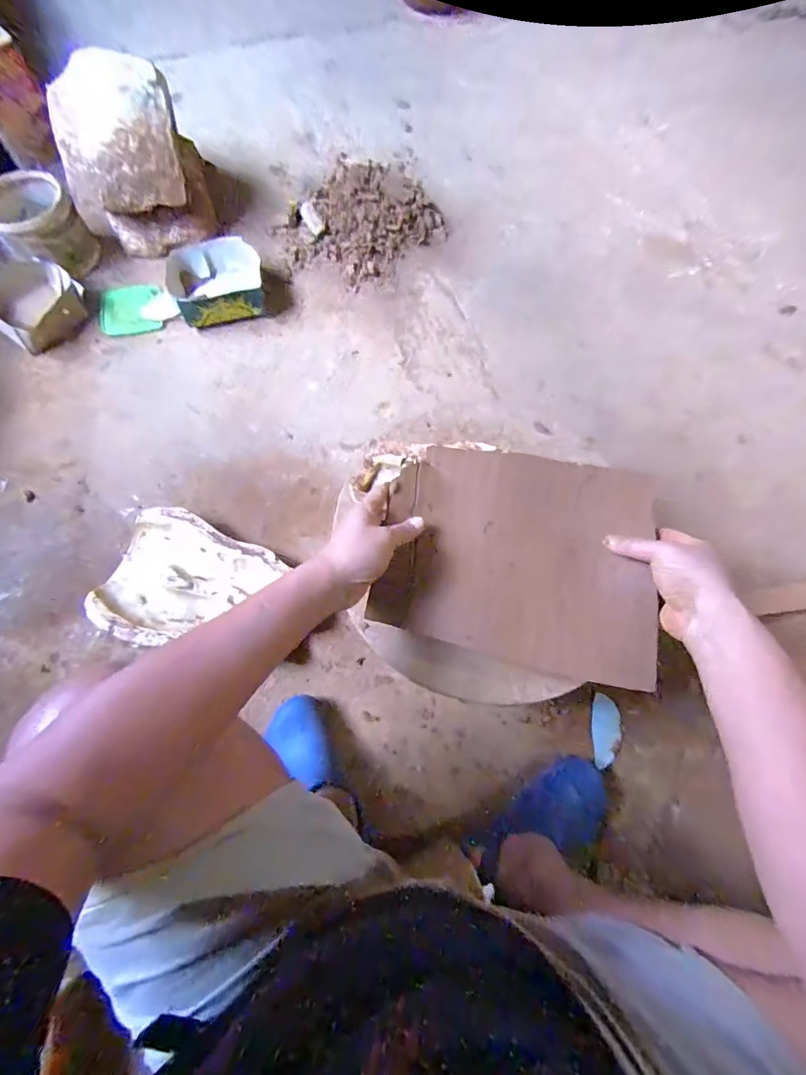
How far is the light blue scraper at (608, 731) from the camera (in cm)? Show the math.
Endpoints: (603, 693), (603, 771)
Actual size: about 13.6 cm
Apparent size = 771 - 693 = 78 px
Focal length: about 440 px
Distance = focal length * actual size / apparent size = 440 * 13.6 / 78 = 76.7 cm
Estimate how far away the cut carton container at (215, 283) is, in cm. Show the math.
Endpoints: (165, 282), (262, 282)
Actual size: about 22.9 cm
Apparent size = 262 - 165 = 97 px
Distance = focal length * actual size / apparent size = 440 * 22.9 / 97 = 103.9 cm
